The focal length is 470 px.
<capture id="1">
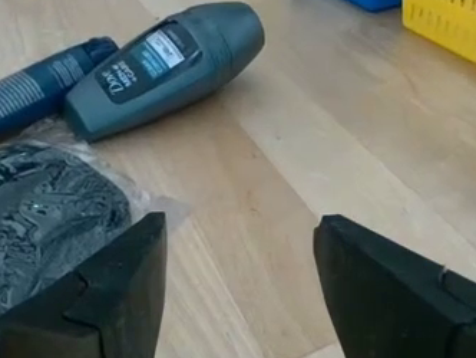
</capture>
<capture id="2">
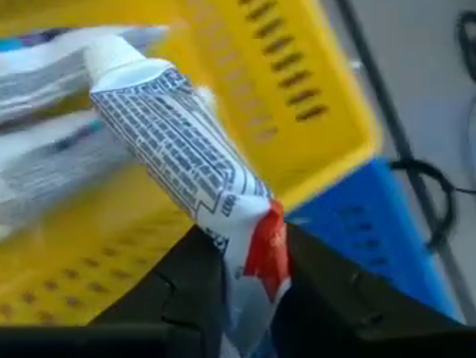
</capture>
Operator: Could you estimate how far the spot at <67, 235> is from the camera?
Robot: 15.7 cm
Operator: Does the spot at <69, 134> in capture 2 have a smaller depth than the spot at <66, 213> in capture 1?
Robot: Yes
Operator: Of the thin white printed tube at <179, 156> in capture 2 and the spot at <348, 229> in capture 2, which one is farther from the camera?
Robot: The spot at <348, 229> in capture 2
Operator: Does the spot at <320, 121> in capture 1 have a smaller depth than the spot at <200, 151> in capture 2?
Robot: No
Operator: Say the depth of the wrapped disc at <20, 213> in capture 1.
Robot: 17.3 cm
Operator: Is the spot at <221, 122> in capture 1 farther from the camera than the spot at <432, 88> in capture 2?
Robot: No
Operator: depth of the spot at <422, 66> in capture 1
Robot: 28.9 cm
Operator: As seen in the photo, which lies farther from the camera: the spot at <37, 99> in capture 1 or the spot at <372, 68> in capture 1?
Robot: The spot at <372, 68> in capture 1
